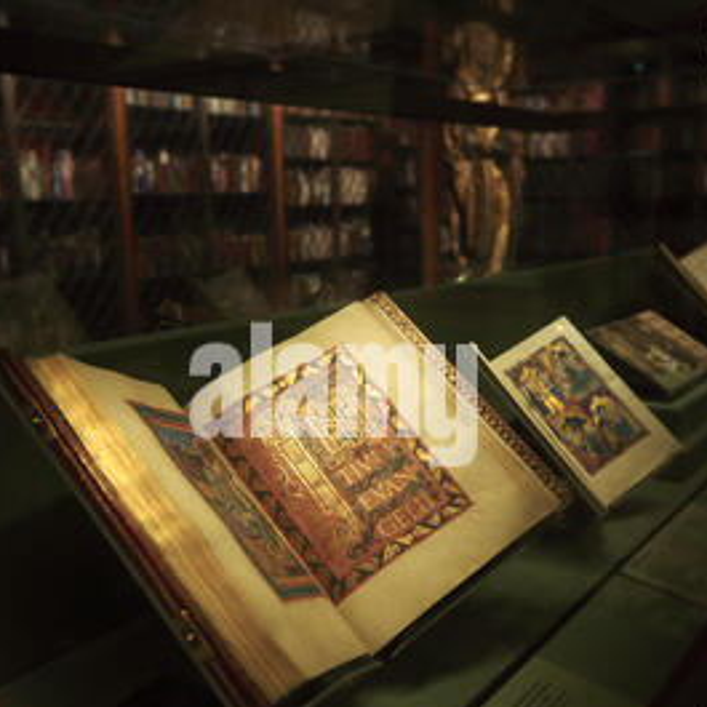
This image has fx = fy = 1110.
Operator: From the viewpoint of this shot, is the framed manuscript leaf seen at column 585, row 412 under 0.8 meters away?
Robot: nope
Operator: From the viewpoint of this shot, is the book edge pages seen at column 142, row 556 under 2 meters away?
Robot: yep
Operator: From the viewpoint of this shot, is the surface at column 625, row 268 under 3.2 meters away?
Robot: yep
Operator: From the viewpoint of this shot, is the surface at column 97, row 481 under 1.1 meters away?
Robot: yep
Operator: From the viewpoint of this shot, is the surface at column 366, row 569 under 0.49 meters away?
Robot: nope
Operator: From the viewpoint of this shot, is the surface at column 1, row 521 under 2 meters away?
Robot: yep
